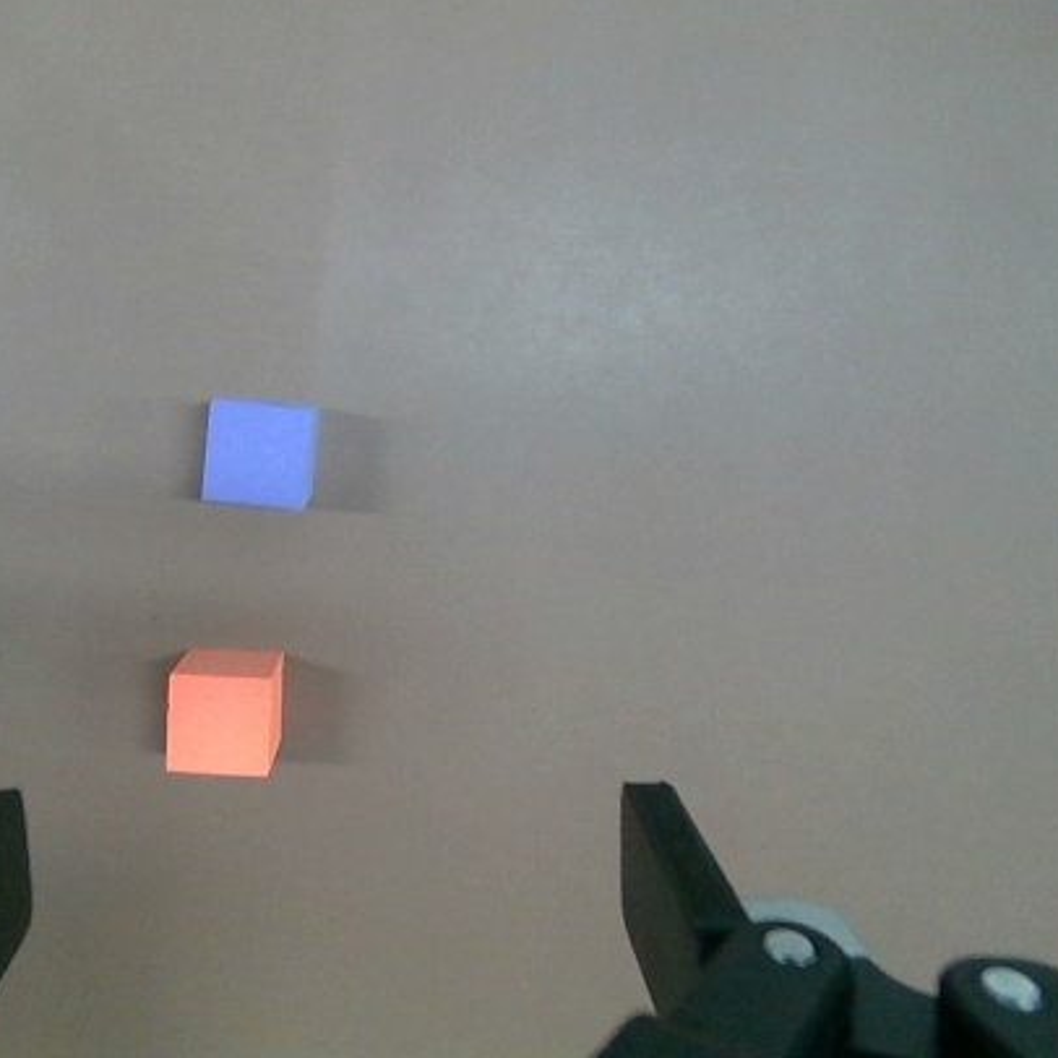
Width-wise, the orange block at 225,712 comes in at 6.9 cm.
From the lens, the purple block at 261,454 is about 59.2 cm away.
